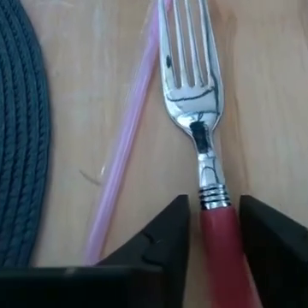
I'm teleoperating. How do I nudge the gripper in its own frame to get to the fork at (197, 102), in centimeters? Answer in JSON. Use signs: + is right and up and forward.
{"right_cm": -0.6, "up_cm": 4.0, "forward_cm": 0.1}

